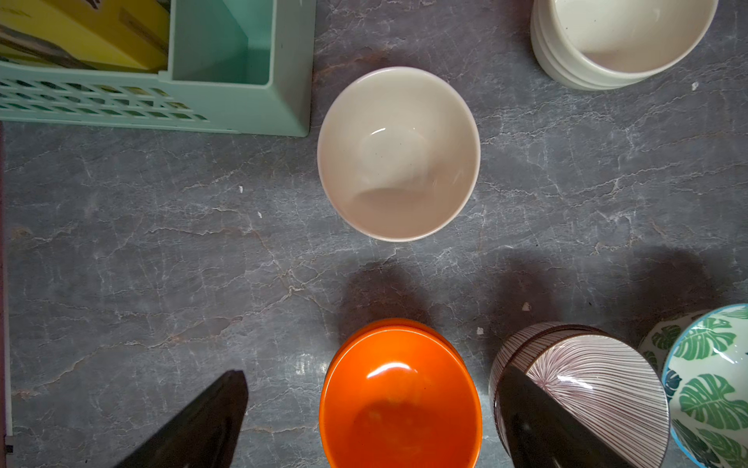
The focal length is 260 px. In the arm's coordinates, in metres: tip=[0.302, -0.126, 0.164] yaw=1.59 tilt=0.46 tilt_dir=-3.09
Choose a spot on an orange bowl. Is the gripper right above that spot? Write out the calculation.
Orange bowl: pixel (398, 403)
Where the gripper would land: (374, 288)
Error right in the picture ~ 0.020 m
Error up in the picture ~ -0.087 m
Picture right, in the arm's axes = (cos(yaw), sin(yaw)) = (cos(1.59), sin(1.59)) = (-0.019, 1.000)
Picture up, in the arm's axes = (-sin(yaw), cos(yaw)) = (-1.000, -0.019)
Move = error right * picture right + error up * picture up = 0.020 * (-0.019, 1.000) + (-0.087) * (-1.000, -0.019) = (0.087, 0.022) m
Goal = tip + move = (0.302, -0.126) + (0.087, 0.022) = (0.389, -0.104) m
Distance to move = sqrt(0.087**2 + 0.022**2) = 0.090 m
Lined up (within 0.02 m)? 0.090 >= 0.02, so no
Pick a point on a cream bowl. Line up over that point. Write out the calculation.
Cream bowl: pixel (398, 145)
Where the gripper would land: (374, 288)
Error right in the picture ~ 0.022 m
Error up in the picture ~ 0.123 m
Picture right, in the arm's axes = (cos(yaw), sin(yaw)) = (cos(1.59), sin(1.59)) = (-0.019, 1.000)
Picture up, in the arm's axes = (-sin(yaw), cos(yaw)) = (-1.000, -0.019)
Move = error right * picture right + error up * picture up = 0.022 * (-0.019, 1.000) + 0.123 * (-1.000, -0.019) = (-0.123, 0.020) m
Goal = tip + move = (0.302, -0.126) + (-0.123, 0.020) = (0.179, -0.106) m
Distance to move = sqrt((-0.123)**2 + 0.020**2) = 0.125 m
Lined up before moving (within 0.02 m)? 0.125 >= 0.02, so no
